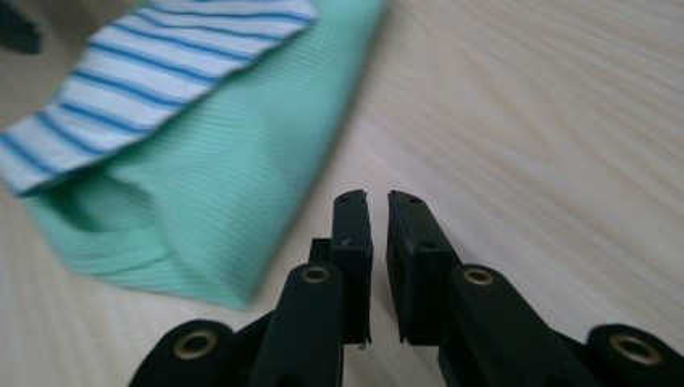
measured depth of pixel column 57, row 270 (centimeters): 13.7
pixel column 108, row 347 ↔ pixel column 26, row 104 distance (centimeters): 14.0
viewer distance to pixel column 26, row 104 (centimeters): 17.8
viewer distance to pixel column 145, row 136 (centimeters): 10.8
depth reading for pixel column 596, row 112 (centimeters): 14.2
pixel column 360, row 108 minus pixel column 108, row 347 depth (centimeters): 3.3
true distance pixel column 37, row 287 to pixel column 57, row 270 (centimeters): 0.9
depth of pixel column 37, row 287 (centimeters): 13.4
